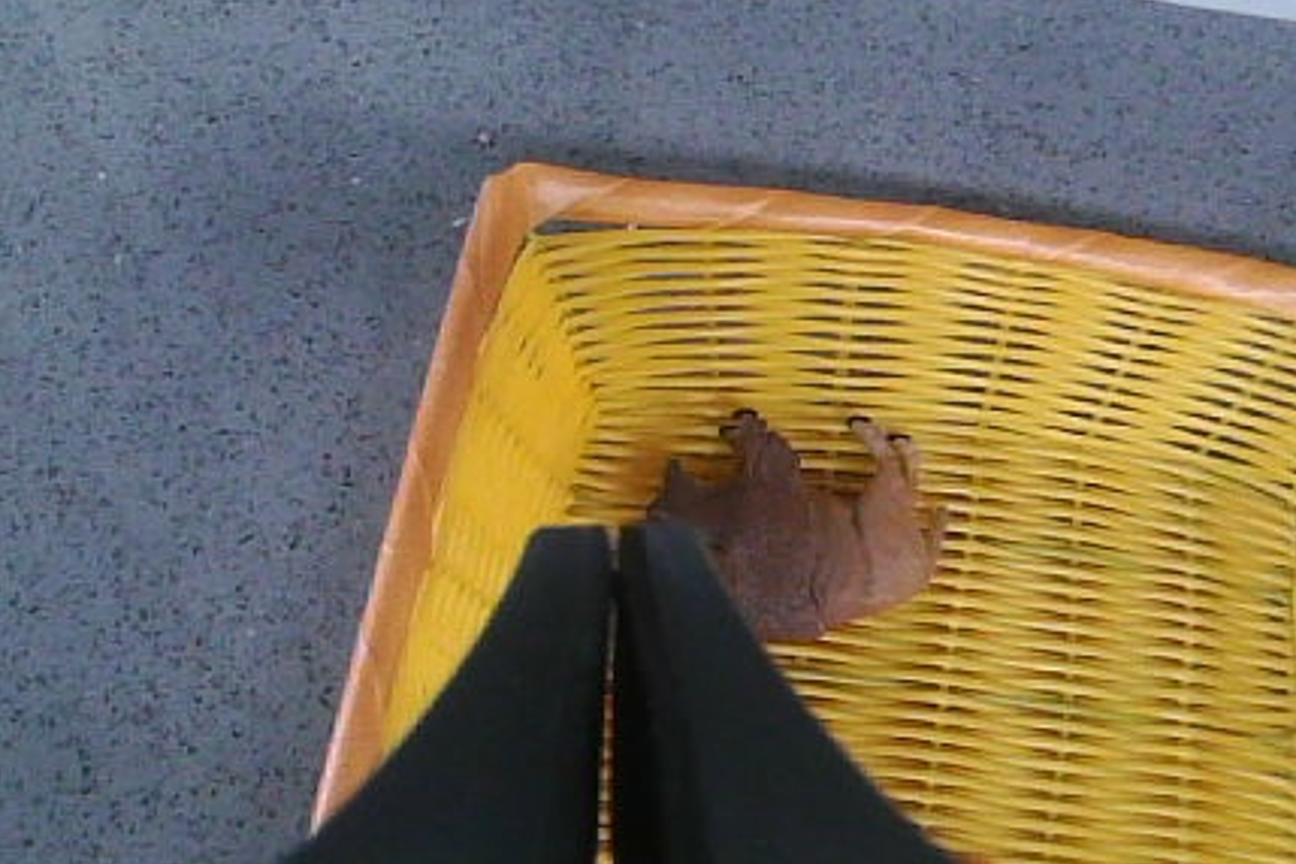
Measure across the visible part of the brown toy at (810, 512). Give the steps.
Actual size ≈ 6.5 cm
Endpoints: (729, 424), (893, 602)
Size in pixels = sqrt((893 - 729)^2 + (602 - 424)^2) = 242 px
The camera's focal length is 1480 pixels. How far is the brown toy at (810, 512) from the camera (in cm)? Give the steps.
Depth = focal length * actual size / size in pixels = 1480 * 6.5 / 242 = 39.8 cm
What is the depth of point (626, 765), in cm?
9.5
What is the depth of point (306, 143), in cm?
49.2
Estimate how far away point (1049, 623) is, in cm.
41.7
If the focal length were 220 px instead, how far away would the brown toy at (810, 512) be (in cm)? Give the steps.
Depth = focal length * actual size / size in pixels = 220 * 6.5 / 242 = 5.9 cm
